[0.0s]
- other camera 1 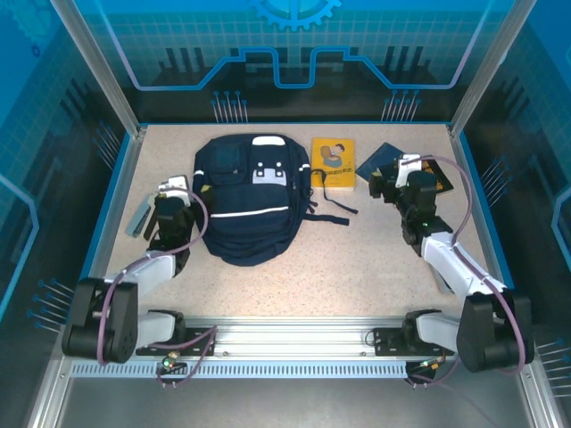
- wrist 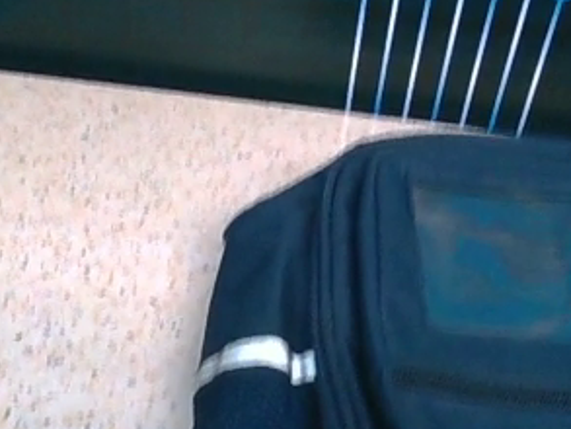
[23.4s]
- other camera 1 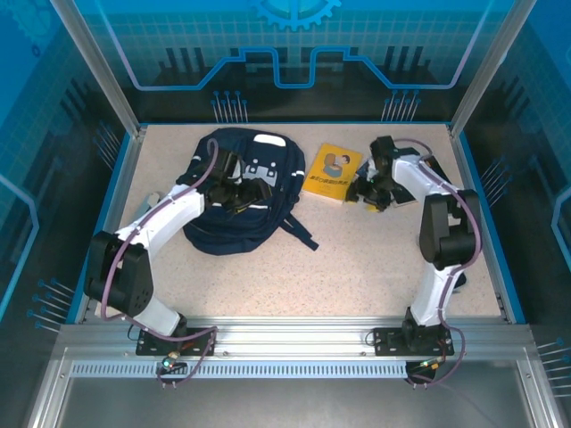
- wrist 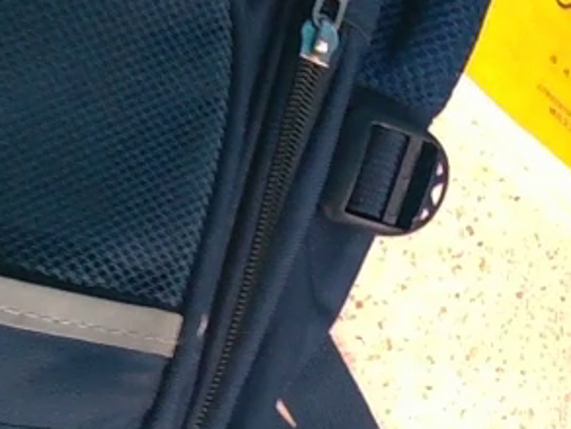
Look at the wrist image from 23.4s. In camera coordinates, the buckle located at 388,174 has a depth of 219 mm.
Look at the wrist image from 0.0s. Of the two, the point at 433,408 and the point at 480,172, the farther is the point at 480,172.
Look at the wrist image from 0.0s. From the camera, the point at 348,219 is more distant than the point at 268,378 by 56 mm.
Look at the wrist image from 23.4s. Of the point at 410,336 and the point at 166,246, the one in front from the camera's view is the point at 166,246.
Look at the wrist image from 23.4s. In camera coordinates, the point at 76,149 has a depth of 153 mm.
